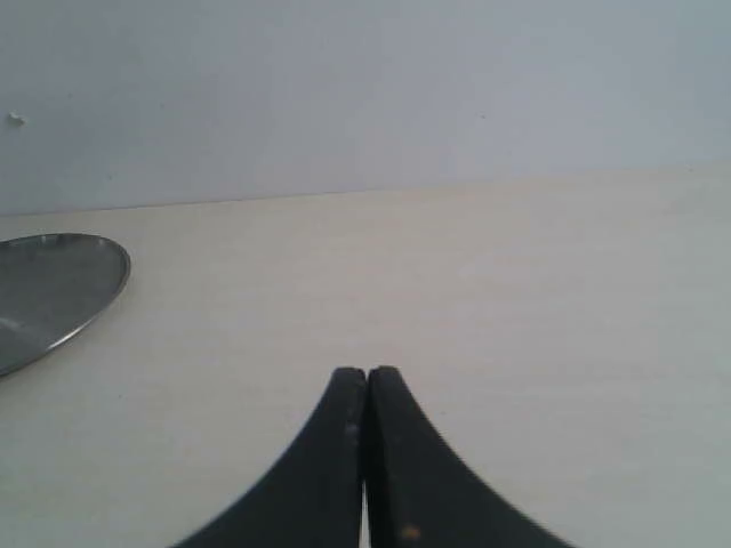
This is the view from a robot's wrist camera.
How far does the camera sit from the surface at (424, 432)? Spell it out.
=> nine centimetres
Could you estimate how far the surface at (700, 445) is from the camera? Spell it out.
=> thirty-four centimetres
At what distance from the camera does the surface at (589, 279) appear? Spell it out.
=> fifty-one centimetres
I want to know how far the surface at (454, 204) is from the camera. Spell it out.
=> sixty-six centimetres
